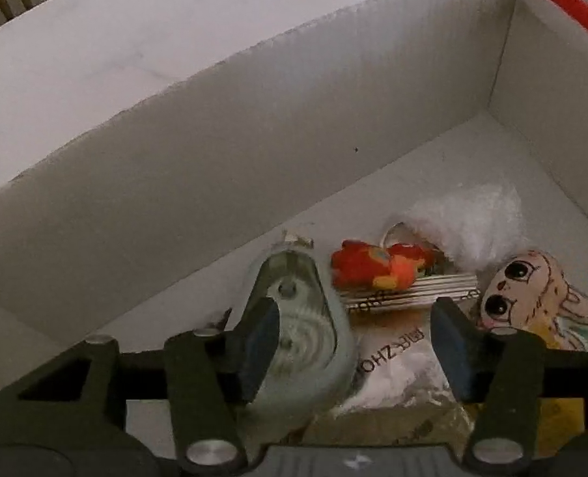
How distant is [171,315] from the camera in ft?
0.78

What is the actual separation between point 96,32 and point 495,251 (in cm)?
34.3

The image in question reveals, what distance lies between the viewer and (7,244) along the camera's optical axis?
0.535 feet

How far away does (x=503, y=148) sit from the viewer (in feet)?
0.84

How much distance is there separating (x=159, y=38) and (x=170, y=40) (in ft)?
0.04

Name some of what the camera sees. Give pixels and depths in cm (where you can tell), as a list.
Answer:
- white cardboard box [230, 150]: 19.4 cm
- pale green round dispenser [290, 331]
- big-eyed doll plush [525, 291]: 19.2 cm
- red dragon toy [380, 271]: 20.2 cm

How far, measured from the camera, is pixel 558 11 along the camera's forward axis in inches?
6.85

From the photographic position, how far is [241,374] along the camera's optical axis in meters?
0.10

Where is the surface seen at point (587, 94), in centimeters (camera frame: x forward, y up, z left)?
(18.5, 6.4, -13.2)

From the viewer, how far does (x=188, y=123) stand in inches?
6.80

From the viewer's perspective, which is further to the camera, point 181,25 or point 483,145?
point 181,25

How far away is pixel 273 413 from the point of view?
0.519 ft

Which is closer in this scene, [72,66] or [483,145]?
[483,145]

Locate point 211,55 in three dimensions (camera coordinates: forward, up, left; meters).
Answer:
(0.323, 0.126, 0.060)

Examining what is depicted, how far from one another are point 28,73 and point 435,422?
0.38 m

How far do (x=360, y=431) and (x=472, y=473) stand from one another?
0.401 ft

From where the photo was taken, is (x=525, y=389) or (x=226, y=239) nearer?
(x=525, y=389)

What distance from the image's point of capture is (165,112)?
0.536ft
